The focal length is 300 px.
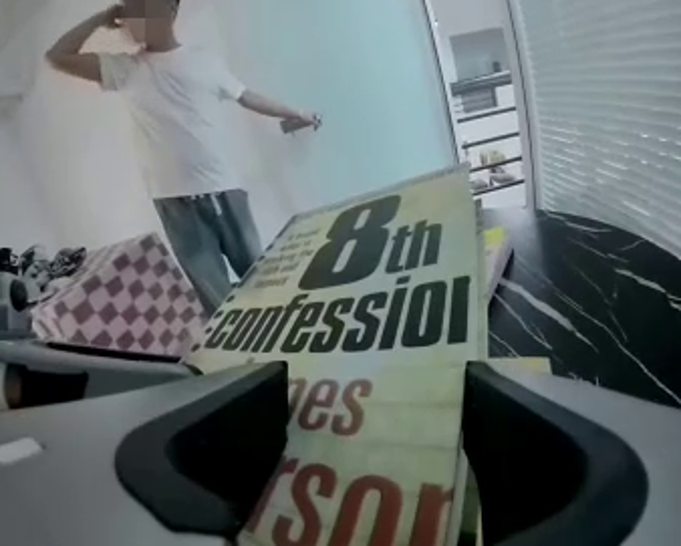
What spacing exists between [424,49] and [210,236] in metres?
1.367

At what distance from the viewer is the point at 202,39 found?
129.3cm

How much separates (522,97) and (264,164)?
4.519 feet

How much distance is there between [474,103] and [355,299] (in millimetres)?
2052

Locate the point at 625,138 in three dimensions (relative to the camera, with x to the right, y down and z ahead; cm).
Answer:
(47.4, -20.9, 34.5)

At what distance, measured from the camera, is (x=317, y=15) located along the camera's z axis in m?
1.209

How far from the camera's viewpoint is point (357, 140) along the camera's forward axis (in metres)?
1.538

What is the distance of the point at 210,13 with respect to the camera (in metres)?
1.218

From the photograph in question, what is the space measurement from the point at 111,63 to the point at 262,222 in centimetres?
116.6

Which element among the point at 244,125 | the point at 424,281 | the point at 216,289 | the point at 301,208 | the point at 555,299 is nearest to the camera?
the point at 424,281

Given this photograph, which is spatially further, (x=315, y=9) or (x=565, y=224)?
(x=315, y=9)

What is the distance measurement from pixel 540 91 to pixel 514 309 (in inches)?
21.72

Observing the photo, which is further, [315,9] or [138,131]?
[315,9]

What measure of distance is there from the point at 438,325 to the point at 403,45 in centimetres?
167.3

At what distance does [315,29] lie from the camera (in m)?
1.249

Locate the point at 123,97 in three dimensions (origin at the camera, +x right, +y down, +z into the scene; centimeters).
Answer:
(-77.8, -57.0, 85.0)

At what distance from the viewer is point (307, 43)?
1289 millimetres

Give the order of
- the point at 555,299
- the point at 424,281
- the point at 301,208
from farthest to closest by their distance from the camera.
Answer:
the point at 301,208 → the point at 555,299 → the point at 424,281

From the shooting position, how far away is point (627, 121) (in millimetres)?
326

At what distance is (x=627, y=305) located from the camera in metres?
0.284

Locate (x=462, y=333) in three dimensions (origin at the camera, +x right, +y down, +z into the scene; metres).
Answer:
(0.040, 0.021, 0.097)

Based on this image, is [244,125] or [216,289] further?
[244,125]

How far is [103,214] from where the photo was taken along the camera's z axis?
74.54 inches
